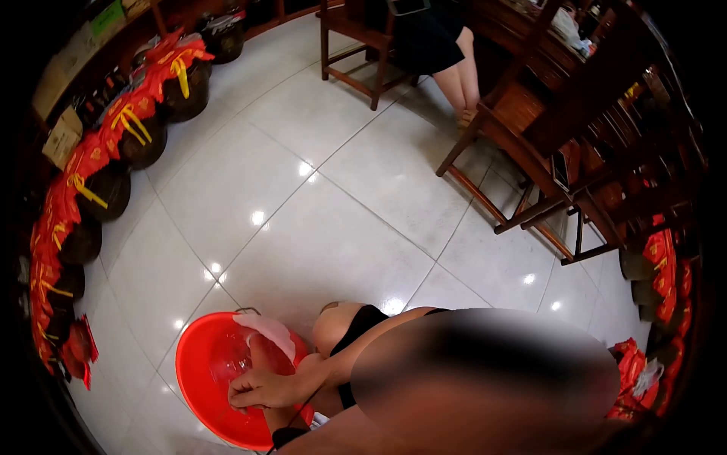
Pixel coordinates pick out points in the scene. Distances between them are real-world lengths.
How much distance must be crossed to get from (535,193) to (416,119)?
691mm

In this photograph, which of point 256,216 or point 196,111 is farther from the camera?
point 196,111

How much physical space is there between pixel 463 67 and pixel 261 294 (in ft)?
3.86

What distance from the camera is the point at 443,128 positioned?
104.0cm

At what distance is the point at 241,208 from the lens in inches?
30.68

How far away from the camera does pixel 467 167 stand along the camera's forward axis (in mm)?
972

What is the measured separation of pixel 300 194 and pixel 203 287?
1.711 feet

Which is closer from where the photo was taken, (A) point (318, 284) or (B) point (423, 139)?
(A) point (318, 284)

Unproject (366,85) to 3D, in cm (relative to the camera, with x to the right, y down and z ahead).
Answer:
(2.2, -74.6, 106.1)

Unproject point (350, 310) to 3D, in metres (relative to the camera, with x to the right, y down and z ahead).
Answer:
(-0.020, 0.143, 0.384)

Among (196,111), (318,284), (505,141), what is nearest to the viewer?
(505,141)

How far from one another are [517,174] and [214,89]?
173.6 centimetres

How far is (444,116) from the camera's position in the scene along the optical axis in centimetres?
105.6

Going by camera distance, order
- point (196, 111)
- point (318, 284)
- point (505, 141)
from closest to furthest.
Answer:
1. point (505, 141)
2. point (318, 284)
3. point (196, 111)

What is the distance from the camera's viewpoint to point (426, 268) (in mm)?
821

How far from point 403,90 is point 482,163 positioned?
0.57 meters

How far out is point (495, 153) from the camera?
1003mm

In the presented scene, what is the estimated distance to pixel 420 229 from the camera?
869mm

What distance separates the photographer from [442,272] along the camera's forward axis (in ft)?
2.68

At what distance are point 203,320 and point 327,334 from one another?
34.0 centimetres

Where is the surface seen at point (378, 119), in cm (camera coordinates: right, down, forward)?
(8.0, -51.6, 102.3)

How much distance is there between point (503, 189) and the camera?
37.22 inches

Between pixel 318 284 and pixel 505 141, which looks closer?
pixel 505 141
